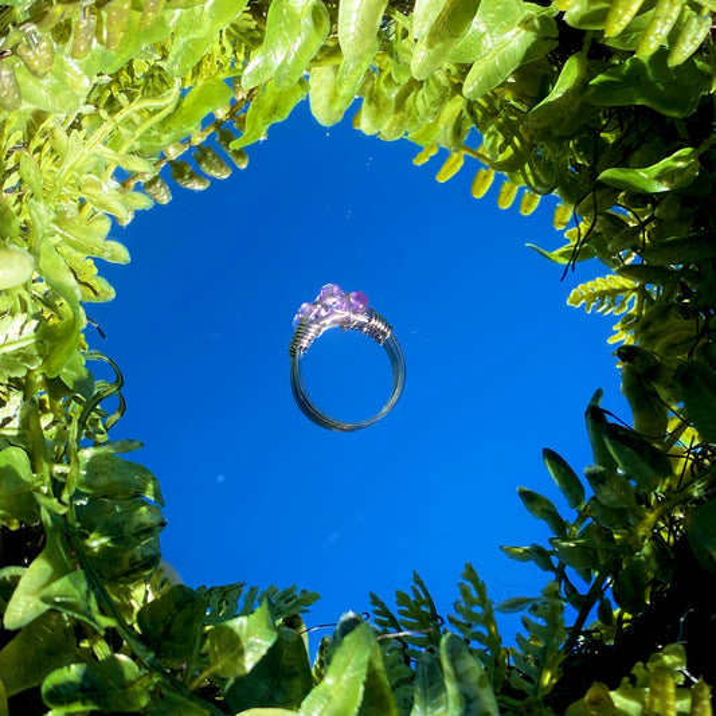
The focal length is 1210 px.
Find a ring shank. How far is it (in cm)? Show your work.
Pixel: (343, 425)
Edges: (298, 405), (405, 366)
Apparent span = sqrt((405 - 298)^2 + (405 - 366)^2) = 114 px
Actual span: about 2.0 cm
Depth = focal length * actual span / apparent span = 1210 * 2.0 / 114 = 21.2 cm
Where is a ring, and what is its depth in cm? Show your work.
Pixel: (345, 320)
Edges: (333, 284), (352, 430)
Apparent span = sqrt((352 - 333)^2 + (430 - 284)^2) = 147 px
Actual span: about 2.6 cm
Depth = focal length * actual span / apparent span = 1210 * 2.6 / 147 = 21.4 cm
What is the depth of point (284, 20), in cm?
10.3
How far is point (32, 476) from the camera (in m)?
0.097
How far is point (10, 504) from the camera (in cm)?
9.7
